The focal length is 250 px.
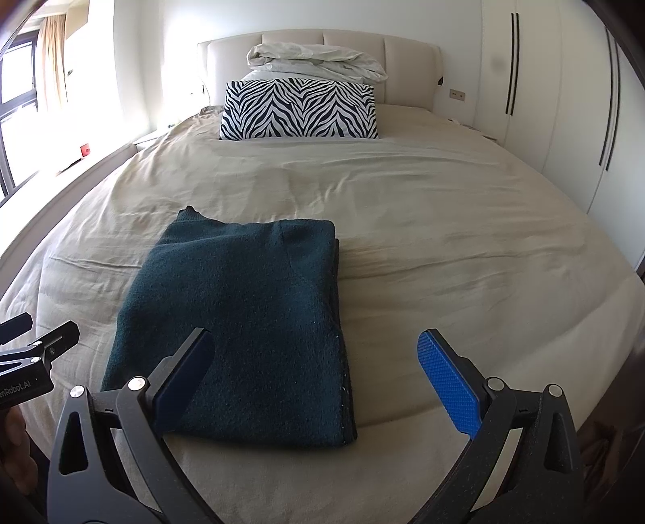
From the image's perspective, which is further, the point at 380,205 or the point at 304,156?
the point at 304,156

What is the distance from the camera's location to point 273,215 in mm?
413

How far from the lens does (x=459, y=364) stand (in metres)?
0.075

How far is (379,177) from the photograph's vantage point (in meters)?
0.506

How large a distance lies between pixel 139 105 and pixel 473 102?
313.2cm

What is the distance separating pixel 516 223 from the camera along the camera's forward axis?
1.245 ft

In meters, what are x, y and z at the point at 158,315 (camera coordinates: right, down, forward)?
(-0.156, 0.052, 0.210)

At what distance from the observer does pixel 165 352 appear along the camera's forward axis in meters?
0.187

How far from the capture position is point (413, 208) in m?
0.413

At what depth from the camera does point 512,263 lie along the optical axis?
0.292 m

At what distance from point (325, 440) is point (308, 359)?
0.223ft

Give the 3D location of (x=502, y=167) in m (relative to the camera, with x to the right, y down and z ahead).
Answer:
(0.665, -0.338, 0.653)

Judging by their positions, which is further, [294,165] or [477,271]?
[294,165]

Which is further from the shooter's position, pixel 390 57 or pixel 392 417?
pixel 390 57

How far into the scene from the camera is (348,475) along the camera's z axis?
0.138 meters

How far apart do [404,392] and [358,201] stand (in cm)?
33.2

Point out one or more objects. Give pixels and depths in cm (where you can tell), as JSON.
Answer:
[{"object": "folded dark garment", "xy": [242, 322], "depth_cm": 21.3}, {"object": "headboard", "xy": [349, 40]}]

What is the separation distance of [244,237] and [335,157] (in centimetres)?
40.5
